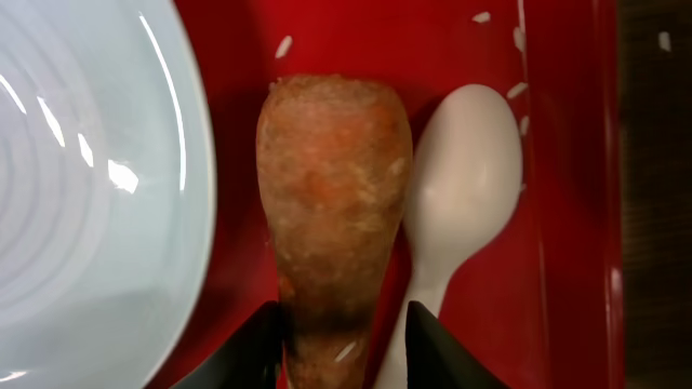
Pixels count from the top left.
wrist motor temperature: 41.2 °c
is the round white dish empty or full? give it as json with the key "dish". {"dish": "empty"}
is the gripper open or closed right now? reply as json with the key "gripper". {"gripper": "open"}
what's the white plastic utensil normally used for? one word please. eating
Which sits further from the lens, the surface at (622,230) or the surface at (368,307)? surface at (622,230)
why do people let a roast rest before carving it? resting helps the meat hold on to its juices when it's cut.
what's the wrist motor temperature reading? 41.2 °c
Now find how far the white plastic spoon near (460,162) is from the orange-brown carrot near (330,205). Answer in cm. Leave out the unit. 4.2
